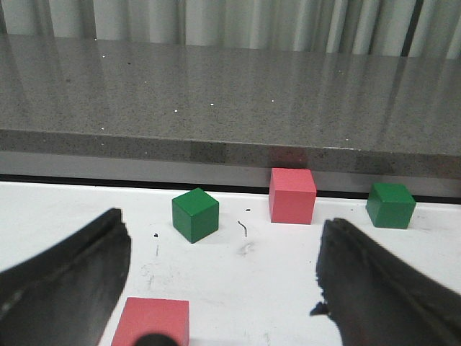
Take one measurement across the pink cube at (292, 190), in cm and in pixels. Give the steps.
Physical size ≈ 8.1 cm
Opposite edges: (291, 223), (293, 169)
Size in pixels = sqrt((293 - 291)^2 + (223 - 169)^2) = 54 px
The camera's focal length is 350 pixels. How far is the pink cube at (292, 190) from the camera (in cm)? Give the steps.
Distance = focal length * physical size / size in pixels = 350 * 8.1 / 54 = 52.5 cm
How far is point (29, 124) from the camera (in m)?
0.561
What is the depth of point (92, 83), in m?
0.740
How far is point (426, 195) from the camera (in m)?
0.579
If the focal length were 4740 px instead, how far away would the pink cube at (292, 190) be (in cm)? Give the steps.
Distance = focal length * physical size / size in pixels = 4740 * 8.1 / 54 = 711.0 cm
